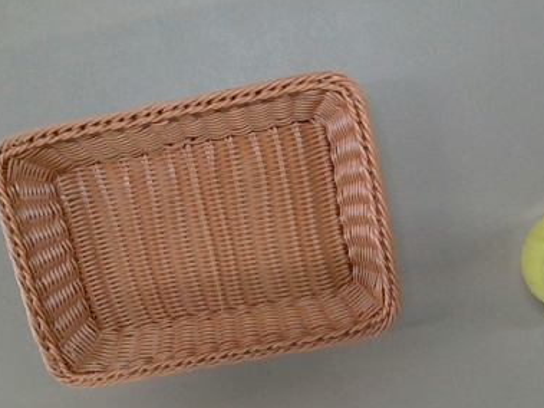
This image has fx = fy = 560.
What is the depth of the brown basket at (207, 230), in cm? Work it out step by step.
True span ≈ 33.7 cm
Edge pixels: (15, 270), (381, 196)
Apparent span = sqrt((381 - 15)^2 + (270 - 196)^2) = 373 px
Depth = focal length * true span / apparent span = 560 * 33.7 / 373 = 50.6 cm
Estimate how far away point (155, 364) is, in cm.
52.6
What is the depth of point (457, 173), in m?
0.549
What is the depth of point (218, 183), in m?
0.547
